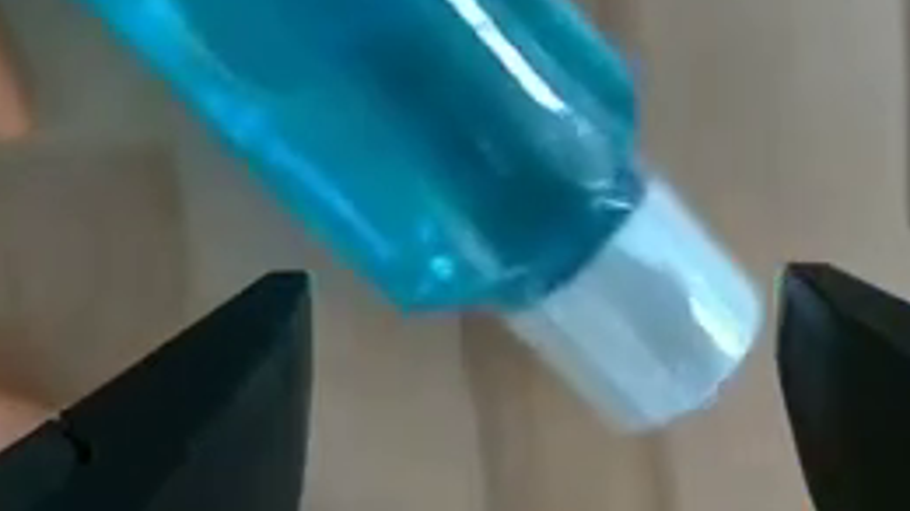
The white cap seen at 649,316 should sit in the middle of the final image. Adding canvas is not allowed, only trimming: which side, left or right?
Answer:
Left
Hit the white cap seen at 649,316 from its left side, as seen in the image: would it move toward the picture's middle?
Answer:
No
